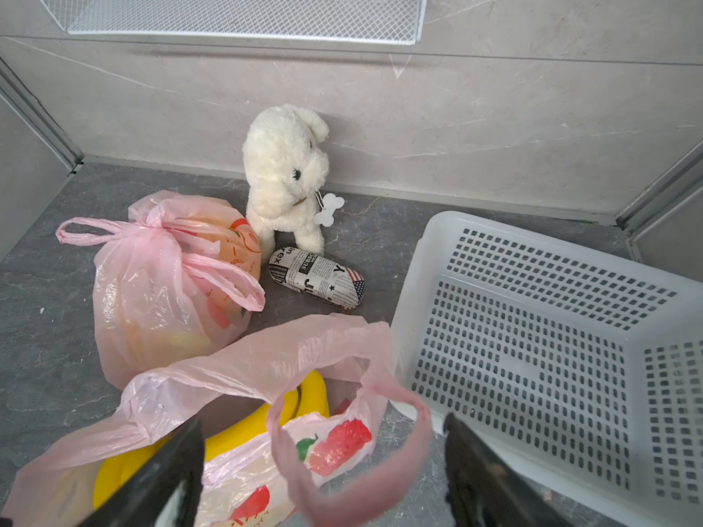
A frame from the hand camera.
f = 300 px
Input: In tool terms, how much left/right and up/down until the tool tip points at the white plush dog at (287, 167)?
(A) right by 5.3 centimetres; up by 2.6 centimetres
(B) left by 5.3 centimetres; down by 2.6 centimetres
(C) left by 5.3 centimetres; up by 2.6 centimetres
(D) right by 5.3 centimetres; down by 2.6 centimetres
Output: (C)
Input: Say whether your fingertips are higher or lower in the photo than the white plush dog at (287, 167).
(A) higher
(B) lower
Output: (B)
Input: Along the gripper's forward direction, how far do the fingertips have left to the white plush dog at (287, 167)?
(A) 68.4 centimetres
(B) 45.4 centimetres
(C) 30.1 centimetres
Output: (C)
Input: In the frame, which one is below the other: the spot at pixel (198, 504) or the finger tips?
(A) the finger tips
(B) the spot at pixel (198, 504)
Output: (B)
